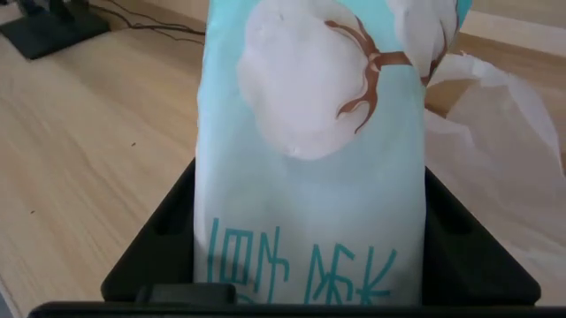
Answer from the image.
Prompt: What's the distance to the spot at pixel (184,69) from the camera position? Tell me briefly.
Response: I'd estimate 0.55 metres.

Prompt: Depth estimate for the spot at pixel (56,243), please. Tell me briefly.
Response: 0.31 metres from the camera.

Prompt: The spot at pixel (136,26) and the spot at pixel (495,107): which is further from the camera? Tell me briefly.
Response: The spot at pixel (136,26) is the farther one.

